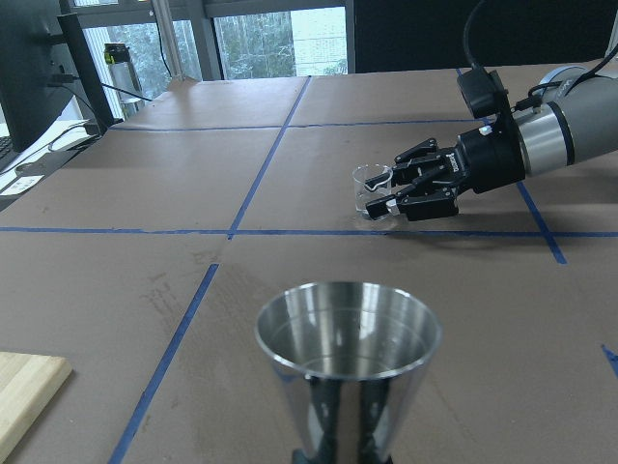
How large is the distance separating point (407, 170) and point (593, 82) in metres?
0.212

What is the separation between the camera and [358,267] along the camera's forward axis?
51.9 centimetres

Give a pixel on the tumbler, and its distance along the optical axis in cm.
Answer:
[371, 188], 58.0 cm

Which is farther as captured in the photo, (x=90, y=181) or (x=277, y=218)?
(x=90, y=181)

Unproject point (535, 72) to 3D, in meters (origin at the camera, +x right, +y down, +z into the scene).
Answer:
(0.556, -0.398, 1.102)

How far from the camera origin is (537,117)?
0.472 meters

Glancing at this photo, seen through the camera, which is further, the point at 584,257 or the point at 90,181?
the point at 90,181

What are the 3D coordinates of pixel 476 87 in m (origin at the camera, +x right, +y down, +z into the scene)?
(0.175, -0.154, 0.469)

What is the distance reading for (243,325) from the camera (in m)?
0.456

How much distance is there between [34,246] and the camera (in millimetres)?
616

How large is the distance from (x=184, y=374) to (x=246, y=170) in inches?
16.90

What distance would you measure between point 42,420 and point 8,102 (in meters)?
0.653

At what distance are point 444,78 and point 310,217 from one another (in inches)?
27.99

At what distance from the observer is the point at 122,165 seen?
2.730ft

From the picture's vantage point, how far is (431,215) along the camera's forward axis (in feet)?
1.724

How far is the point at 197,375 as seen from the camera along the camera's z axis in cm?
40.6

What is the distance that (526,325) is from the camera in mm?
423
